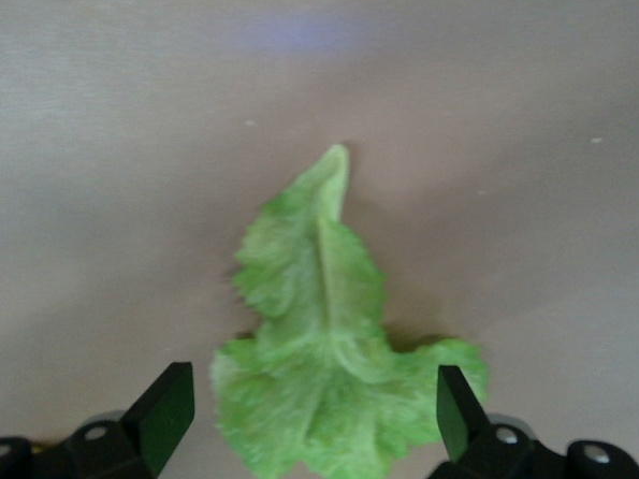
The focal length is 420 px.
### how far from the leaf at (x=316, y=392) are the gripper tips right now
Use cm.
2.4 cm

